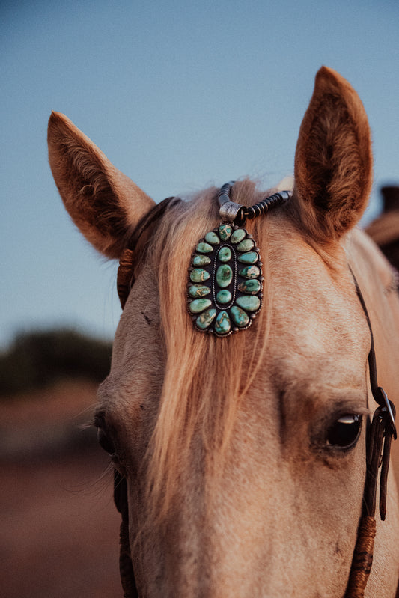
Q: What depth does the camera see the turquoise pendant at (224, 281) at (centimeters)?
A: 57.2 centimetres
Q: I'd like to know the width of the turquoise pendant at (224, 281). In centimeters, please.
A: 6.5 centimetres
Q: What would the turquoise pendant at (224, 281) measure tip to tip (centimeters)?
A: 10.3 centimetres
